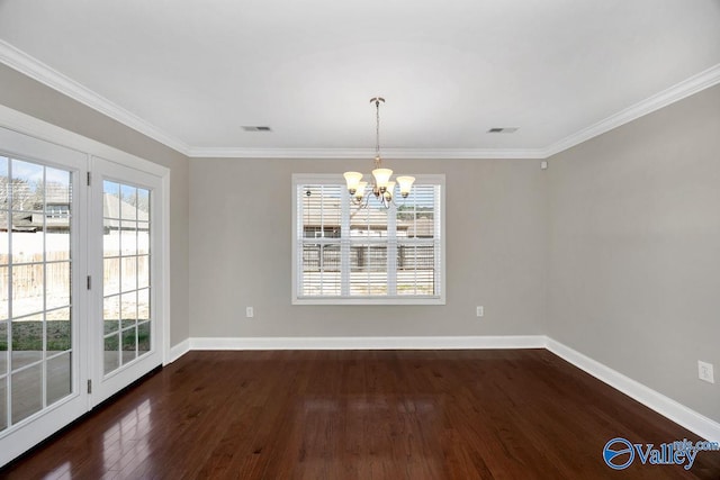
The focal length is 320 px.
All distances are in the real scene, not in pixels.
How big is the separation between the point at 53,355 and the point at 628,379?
4.68m

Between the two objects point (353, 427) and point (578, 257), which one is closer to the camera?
point (353, 427)

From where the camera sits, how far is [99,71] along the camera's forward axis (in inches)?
86.7

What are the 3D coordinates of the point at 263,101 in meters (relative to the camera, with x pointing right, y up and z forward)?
(-0.81, 1.16, 2.68)

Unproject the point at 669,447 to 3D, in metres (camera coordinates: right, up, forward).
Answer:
(2.08, -1.40, 2.15)

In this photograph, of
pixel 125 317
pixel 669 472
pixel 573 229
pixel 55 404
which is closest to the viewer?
pixel 669 472

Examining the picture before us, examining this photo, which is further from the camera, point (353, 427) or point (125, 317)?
point (125, 317)

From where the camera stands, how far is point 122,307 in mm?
2969

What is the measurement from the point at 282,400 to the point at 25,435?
167 cm

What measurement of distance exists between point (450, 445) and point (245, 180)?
3528mm

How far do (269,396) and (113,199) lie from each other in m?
2.26

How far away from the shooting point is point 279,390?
2982mm

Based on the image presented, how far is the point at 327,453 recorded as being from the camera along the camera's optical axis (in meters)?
2.11

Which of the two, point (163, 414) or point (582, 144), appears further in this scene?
point (582, 144)

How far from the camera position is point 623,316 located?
2965 millimetres

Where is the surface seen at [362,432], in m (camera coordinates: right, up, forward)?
(0.02, -1.40, 2.34)

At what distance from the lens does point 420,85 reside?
241cm

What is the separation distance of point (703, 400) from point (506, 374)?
4.63 feet

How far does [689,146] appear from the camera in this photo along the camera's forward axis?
2.39m

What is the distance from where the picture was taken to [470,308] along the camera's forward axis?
161 inches

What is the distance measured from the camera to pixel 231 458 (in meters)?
2.06

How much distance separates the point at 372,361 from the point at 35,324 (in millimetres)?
2905

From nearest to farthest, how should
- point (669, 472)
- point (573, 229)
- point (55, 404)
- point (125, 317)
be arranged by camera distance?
point (669, 472) → point (55, 404) → point (125, 317) → point (573, 229)
